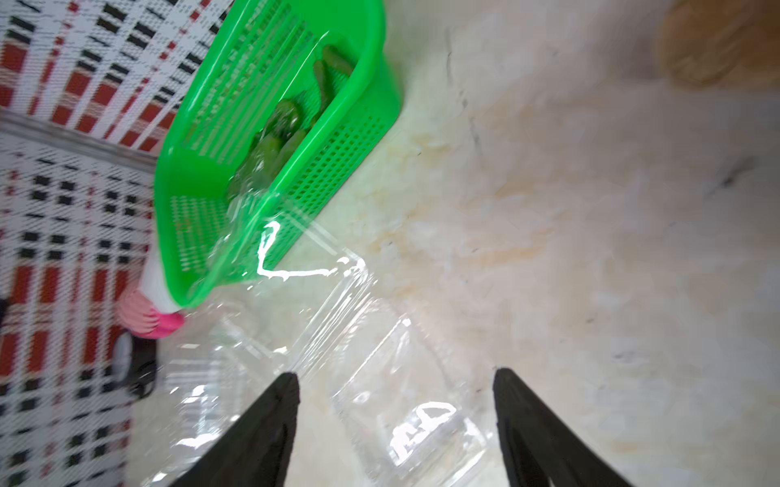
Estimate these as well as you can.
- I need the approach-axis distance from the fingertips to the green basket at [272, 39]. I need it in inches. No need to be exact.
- 15 inches
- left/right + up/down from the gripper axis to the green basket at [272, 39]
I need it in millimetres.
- left by 165 millimetres, up by 150 millimetres
